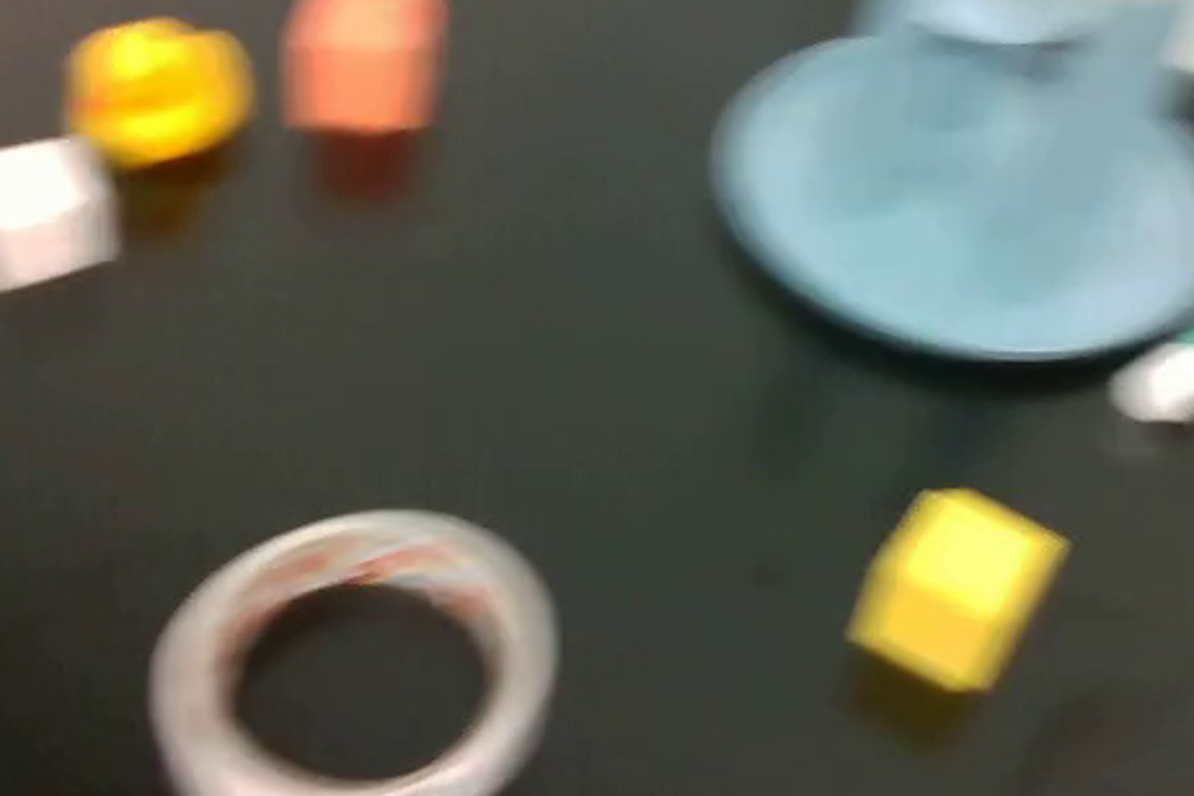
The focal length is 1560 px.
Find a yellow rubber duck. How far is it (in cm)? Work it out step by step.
Position in the image: (158, 89)
Opposite edges: (67, 108), (250, 72)
Size in pixels = √((250 - 67)² + (108 - 72)²) = 187 px
True size ≈ 6.2 cm
Depth = focal length × true size / size in pixels = 1560 × 6.2 / 187 = 51.7 cm
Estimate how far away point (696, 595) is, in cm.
43.6
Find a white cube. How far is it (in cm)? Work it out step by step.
Position in the image: (21, 213)
Opposite edges: (6, 149), (44, 278)
Size in pixels = √((44 - 6)² + (278 - 149)²) = 134 px
True size ≈ 4.1 cm
Depth = focal length × true size / size in pixels = 1560 × 4.1 / 134 = 47.7 cm
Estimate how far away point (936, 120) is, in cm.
58.5
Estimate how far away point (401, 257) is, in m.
0.51
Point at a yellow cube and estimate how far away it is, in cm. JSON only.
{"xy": [965, 572], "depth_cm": 41.1}
